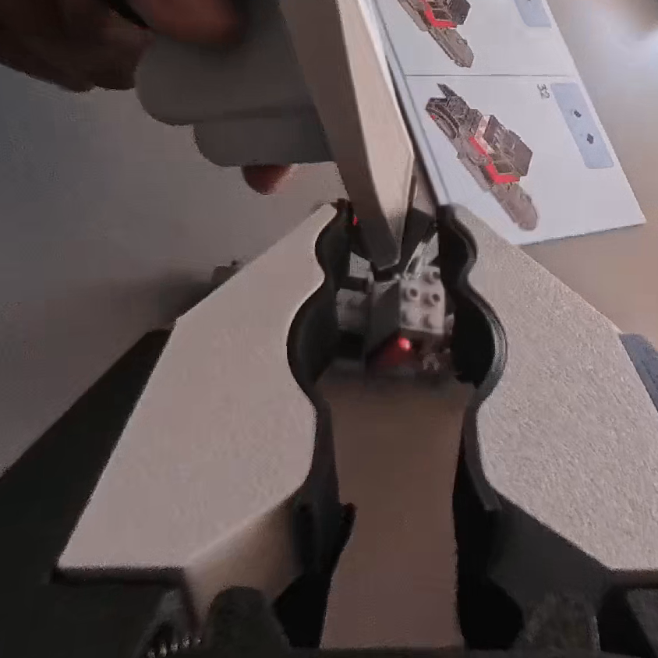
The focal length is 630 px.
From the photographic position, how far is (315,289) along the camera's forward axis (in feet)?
0.344

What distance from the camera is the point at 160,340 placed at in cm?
9.7

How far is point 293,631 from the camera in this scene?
211 millimetres

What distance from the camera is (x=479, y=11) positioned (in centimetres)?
32.8

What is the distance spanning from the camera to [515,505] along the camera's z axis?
0.231ft

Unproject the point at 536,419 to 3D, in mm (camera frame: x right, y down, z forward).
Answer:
(27, 11, 80)

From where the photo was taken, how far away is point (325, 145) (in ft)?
0.556

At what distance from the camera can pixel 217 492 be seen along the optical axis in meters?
0.075

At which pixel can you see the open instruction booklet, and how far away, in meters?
[513, 105], 0.314 meters

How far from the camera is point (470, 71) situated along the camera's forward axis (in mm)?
312
